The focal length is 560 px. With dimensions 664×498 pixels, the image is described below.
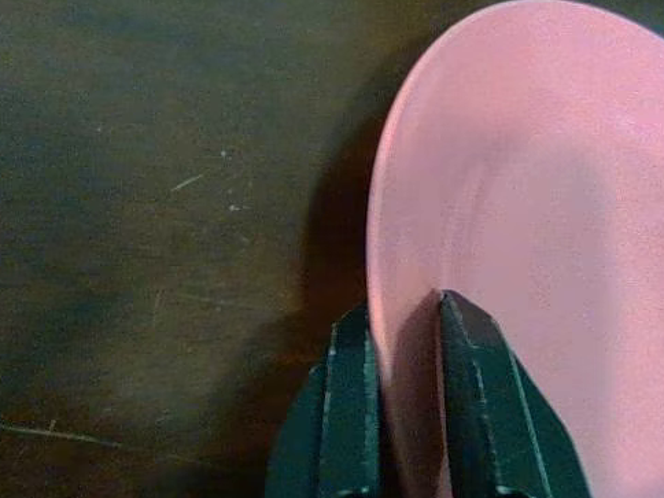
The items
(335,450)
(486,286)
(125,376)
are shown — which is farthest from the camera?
(486,286)

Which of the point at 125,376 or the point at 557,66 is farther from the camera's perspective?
the point at 557,66

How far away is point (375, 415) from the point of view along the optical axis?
0.252 ft

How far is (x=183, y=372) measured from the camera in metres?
0.103

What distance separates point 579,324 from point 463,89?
0.067 meters

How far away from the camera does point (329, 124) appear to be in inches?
5.34

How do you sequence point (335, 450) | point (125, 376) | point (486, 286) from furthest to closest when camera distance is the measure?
point (486, 286), point (125, 376), point (335, 450)

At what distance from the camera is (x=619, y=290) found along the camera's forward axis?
0.150 metres

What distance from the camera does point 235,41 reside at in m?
0.133

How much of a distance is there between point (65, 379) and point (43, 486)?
0.055ft

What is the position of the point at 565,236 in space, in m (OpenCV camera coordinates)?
(0.064, -0.003, 0.148)

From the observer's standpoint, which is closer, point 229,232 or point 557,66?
point 229,232

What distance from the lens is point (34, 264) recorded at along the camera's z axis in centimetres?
10.1

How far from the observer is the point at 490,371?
0.079 metres

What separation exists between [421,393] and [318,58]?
0.091 meters

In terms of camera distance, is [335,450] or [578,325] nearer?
[335,450]

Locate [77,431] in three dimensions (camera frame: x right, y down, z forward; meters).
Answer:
(-0.043, 0.031, 0.095)

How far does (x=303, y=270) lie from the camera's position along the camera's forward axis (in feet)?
0.392

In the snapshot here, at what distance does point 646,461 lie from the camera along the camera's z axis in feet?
0.436

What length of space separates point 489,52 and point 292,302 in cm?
7.8

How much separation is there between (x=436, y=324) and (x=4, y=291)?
0.252ft

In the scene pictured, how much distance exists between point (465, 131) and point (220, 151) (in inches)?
2.22

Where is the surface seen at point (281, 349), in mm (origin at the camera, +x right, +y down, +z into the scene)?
(-10, 20, 112)
